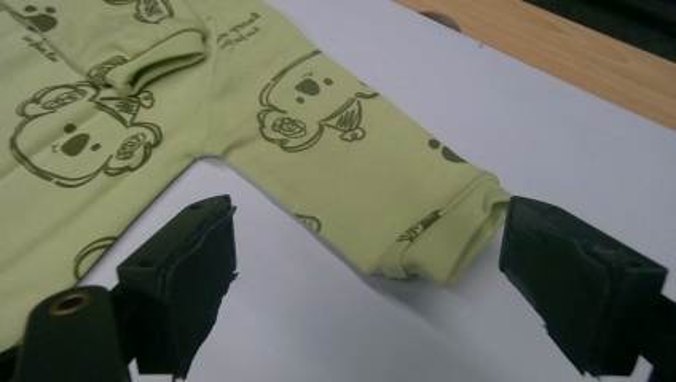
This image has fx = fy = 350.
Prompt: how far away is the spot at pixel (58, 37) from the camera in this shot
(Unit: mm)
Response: 237

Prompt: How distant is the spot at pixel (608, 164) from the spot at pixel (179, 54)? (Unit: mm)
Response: 279

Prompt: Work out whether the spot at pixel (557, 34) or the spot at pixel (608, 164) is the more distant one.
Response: spot at pixel (557, 34)

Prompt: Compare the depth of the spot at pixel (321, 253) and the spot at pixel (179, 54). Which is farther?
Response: spot at pixel (179, 54)

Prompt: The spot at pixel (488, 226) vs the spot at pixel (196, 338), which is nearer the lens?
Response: spot at pixel (196, 338)

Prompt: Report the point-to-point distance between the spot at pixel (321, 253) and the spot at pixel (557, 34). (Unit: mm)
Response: 277

